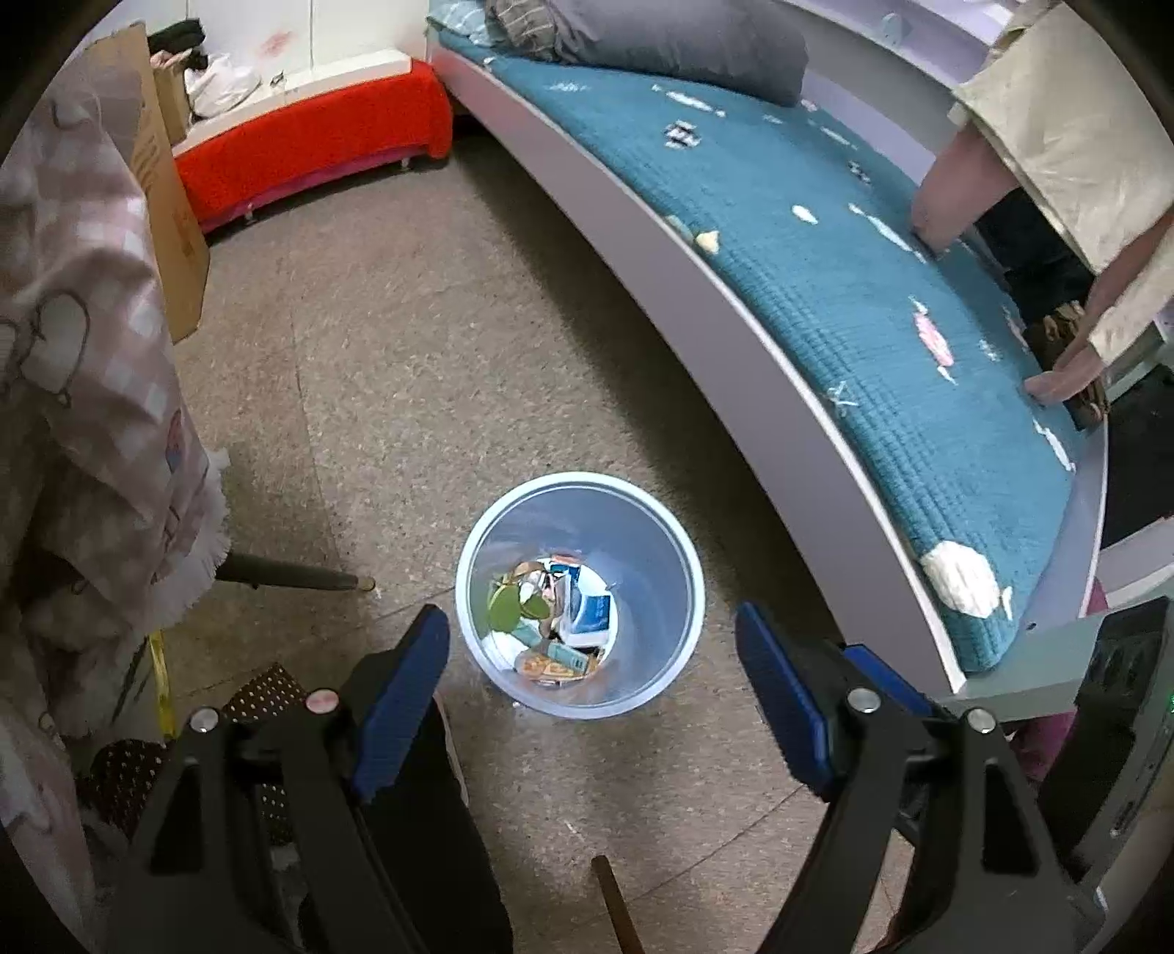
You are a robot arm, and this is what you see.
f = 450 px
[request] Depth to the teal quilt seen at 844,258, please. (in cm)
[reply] 48.3 cm from the camera.
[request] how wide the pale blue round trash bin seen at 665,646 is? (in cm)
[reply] Roughly 24.7 cm.
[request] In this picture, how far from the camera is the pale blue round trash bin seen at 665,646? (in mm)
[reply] The camera is 465 mm from the pale blue round trash bin seen at 665,646.
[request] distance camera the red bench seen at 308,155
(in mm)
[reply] It's roughly 773 mm from the lens.
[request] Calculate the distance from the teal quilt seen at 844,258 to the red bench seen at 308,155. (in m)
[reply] Close to 1.282 m.
